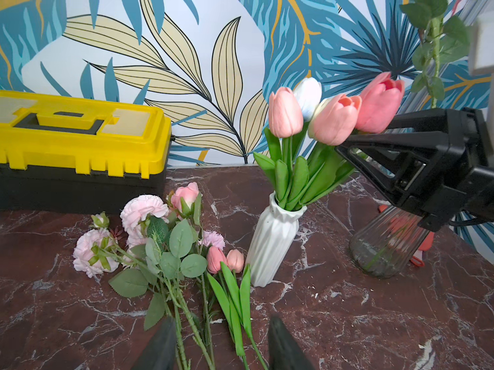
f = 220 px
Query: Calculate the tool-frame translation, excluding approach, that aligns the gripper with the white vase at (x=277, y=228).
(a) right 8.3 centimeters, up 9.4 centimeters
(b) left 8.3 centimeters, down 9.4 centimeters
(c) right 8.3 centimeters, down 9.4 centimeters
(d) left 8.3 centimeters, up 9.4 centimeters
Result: (c)
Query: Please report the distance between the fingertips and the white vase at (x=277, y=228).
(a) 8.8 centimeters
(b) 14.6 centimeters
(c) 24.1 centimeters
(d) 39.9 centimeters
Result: (c)
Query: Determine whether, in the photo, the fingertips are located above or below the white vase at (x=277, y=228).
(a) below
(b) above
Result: (a)
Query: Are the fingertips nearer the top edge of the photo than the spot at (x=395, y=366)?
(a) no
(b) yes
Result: (b)
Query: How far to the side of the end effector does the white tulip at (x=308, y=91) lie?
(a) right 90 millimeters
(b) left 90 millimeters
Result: (a)
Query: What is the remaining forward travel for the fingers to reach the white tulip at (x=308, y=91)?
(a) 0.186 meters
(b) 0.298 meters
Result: (a)
